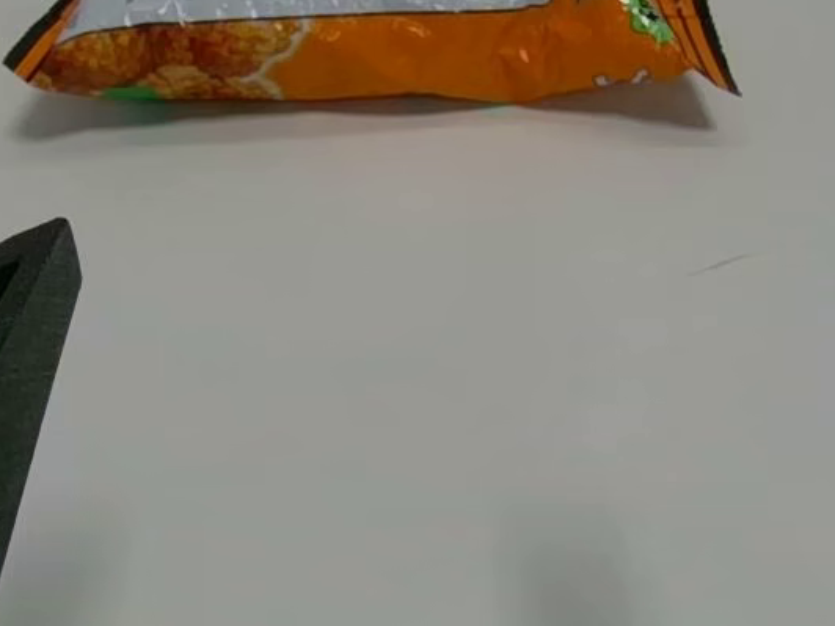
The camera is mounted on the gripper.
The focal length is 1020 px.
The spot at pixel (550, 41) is 2.7 cm above the table.
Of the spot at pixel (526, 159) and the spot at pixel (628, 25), the spot at pixel (526, 159) is lower.
